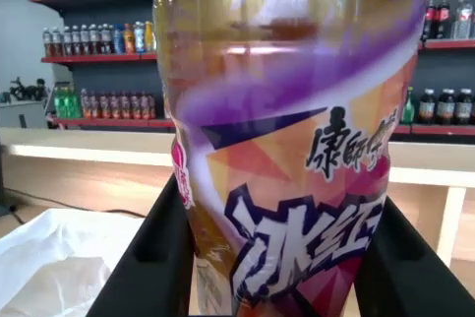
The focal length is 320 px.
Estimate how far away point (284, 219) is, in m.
0.07
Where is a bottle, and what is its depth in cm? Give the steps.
Position in the image: (428, 99)
Opposite edges: (426, 123), (428, 89)
Size in the image = sqrt((428 - 426)^2 + (123 - 89)^2) = 34 px
Real size: about 16.6 cm
Distance from the camera = focal length * real size / size in the image = 320 * 16.6 / 34 = 156.2 cm
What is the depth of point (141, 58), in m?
1.81
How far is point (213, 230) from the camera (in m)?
0.08
